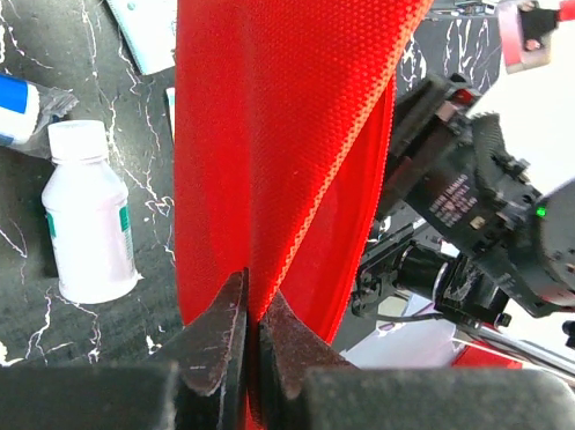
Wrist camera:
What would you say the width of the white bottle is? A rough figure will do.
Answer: 42 mm.
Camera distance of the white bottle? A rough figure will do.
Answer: 240 mm.
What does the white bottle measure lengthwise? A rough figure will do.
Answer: 101 mm.
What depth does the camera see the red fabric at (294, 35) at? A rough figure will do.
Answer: 92 mm.
